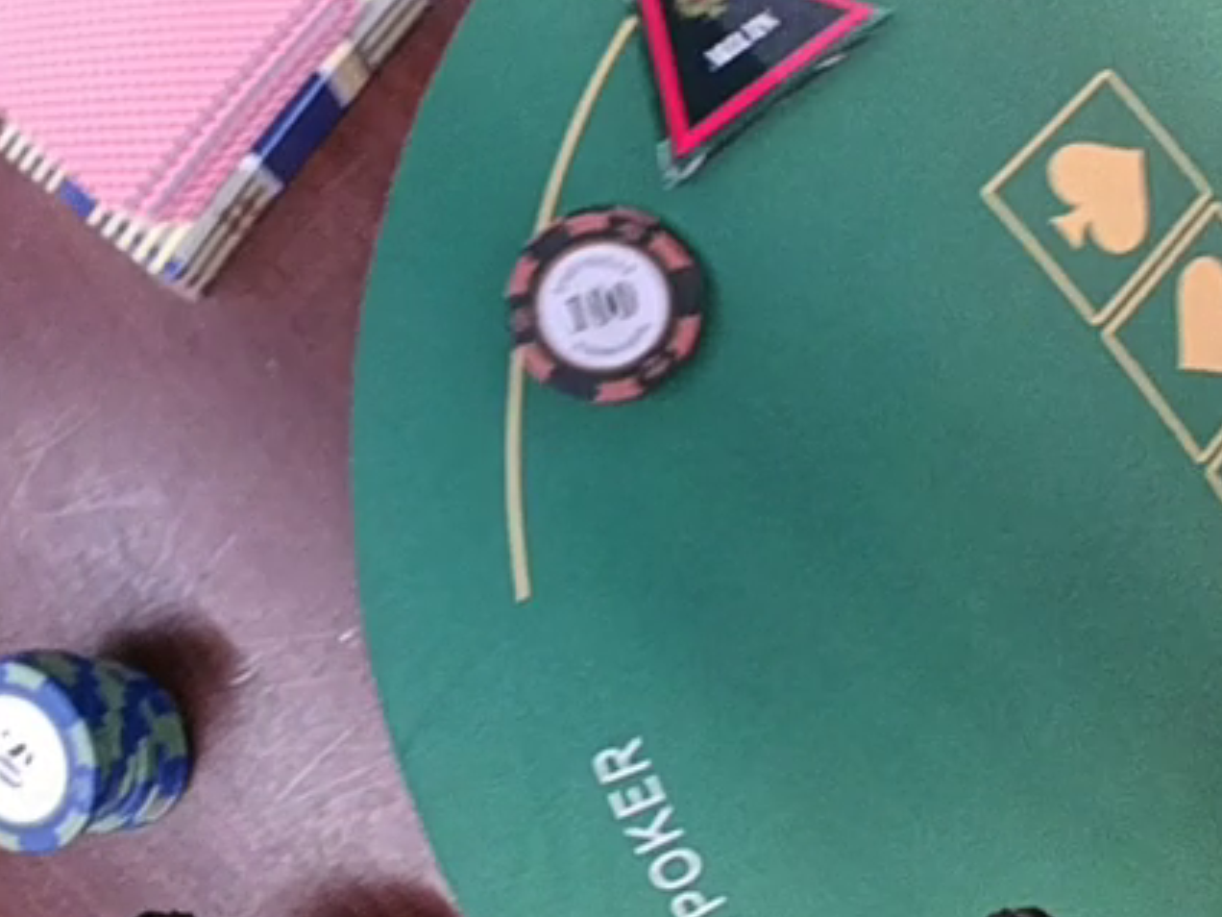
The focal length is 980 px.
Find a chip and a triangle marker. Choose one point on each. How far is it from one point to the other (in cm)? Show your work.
Chip: pixel (603, 295), depth ≈ 20.1 cm
Triangle marker: pixel (739, 30), depth ≈ 20.3 cm
Offset in the image plane ≈ 7.0 cm
Depth offset = 20.3 − 20.1 = 0.2 cm
Total distance = √(offset in the image plane² + depth offset²) = √(7.0² + 0.2²) = 7.0 cm
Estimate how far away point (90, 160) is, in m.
0.18
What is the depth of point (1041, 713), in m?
0.21
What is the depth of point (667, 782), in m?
0.21
